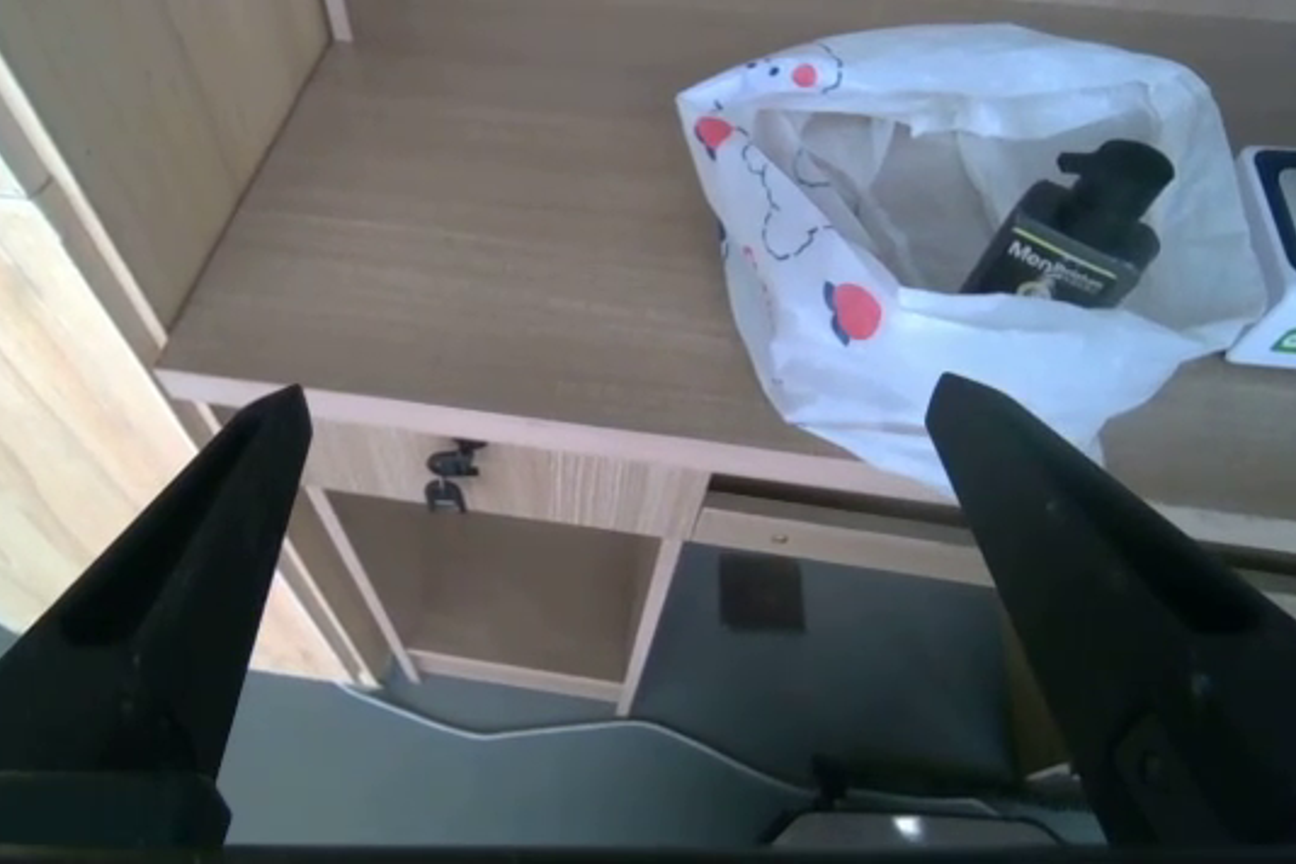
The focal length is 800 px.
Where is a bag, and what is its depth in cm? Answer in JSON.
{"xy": [930, 222], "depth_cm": 51.1}
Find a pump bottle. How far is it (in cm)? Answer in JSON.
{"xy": [1071, 229], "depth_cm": 36.8}
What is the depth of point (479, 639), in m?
0.971
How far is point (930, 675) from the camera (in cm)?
107.1
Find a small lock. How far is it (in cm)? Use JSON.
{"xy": [450, 467], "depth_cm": 47.3}
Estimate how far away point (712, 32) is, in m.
0.641
